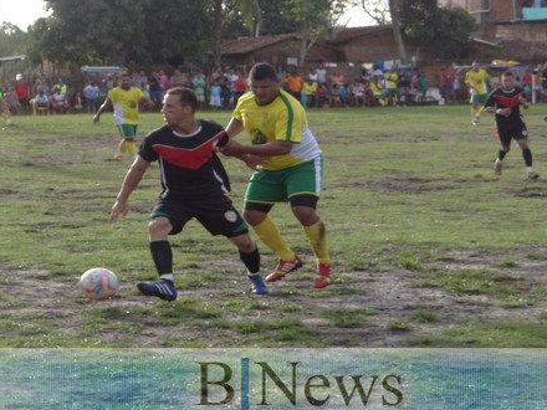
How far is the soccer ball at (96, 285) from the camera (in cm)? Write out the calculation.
Opposite edges: (78, 283), (119, 283)
Physical span ≈ 29.4 cm
Span in pixels = 119 − 78 = 41 px
Focal length ≈ 1300 px
Depth = focal length × physical span / span in pixels = 1300 × 29.4 / 41 = 932.2 cm
